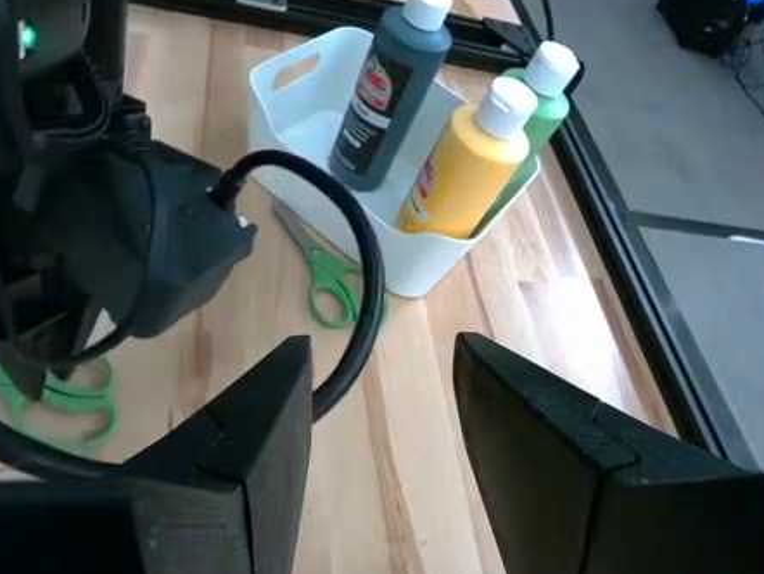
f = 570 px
What is the projected distance from the fingertips to the white bin near x=434, y=258 along the approach direction? Use inches. Answer: I'd say 10.1 inches.
How far laterally do the gripper fingers have to travel to be aligned with the white bin near x=434, y=258? Use inches. Answer: Roughly 2.0 inches to the right.
